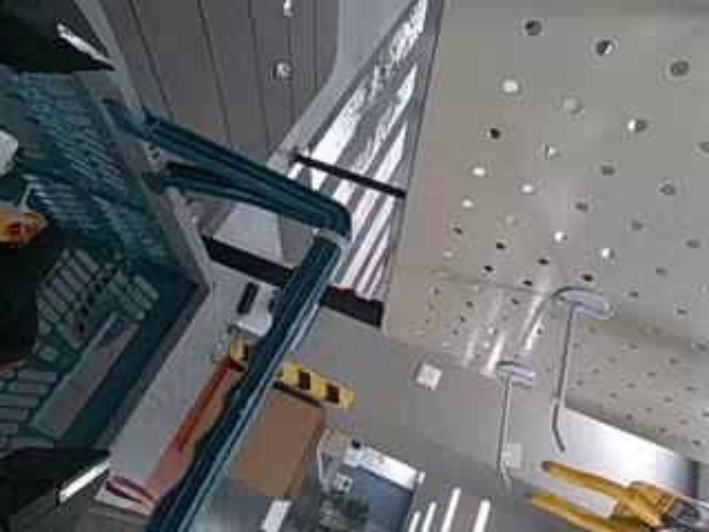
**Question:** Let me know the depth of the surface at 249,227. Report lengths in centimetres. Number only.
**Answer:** 271.7

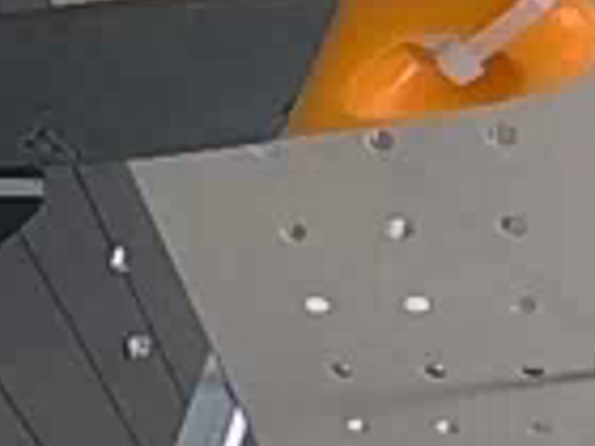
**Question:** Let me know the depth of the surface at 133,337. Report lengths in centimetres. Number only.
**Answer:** 80.1

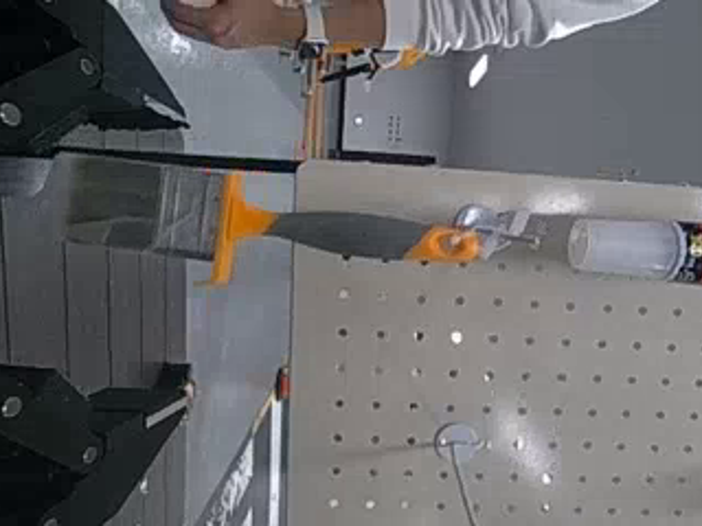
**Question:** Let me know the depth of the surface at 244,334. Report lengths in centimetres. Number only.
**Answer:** 213.9

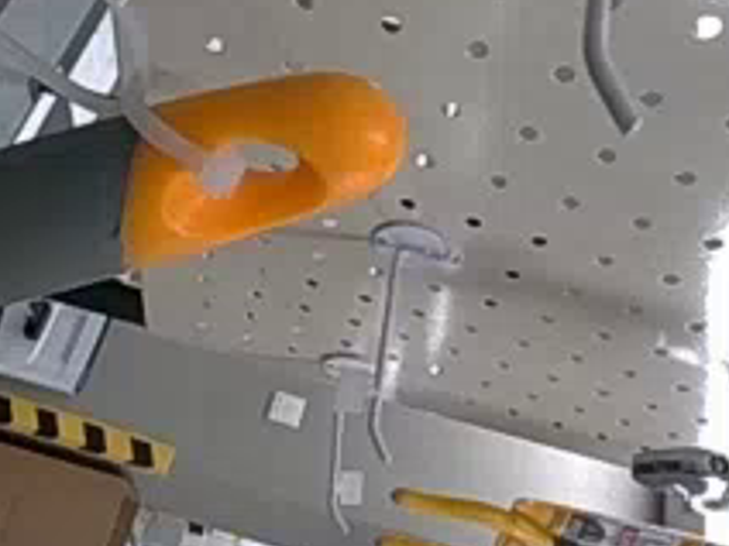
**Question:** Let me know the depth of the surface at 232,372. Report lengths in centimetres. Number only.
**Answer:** 291.4

